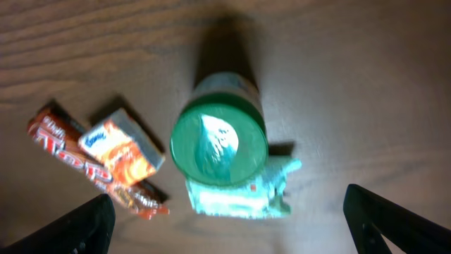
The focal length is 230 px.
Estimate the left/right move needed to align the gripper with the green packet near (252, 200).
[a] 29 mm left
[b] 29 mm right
[b] 29 mm right
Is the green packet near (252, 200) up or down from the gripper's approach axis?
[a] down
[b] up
[a] down
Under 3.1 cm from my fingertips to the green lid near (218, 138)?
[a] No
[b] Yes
[a] No
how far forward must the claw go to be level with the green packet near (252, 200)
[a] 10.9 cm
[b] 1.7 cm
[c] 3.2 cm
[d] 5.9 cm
[a] 10.9 cm
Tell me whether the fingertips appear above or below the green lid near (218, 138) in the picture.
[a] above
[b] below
[b] below
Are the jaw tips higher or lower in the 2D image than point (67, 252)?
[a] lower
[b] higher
[b] higher
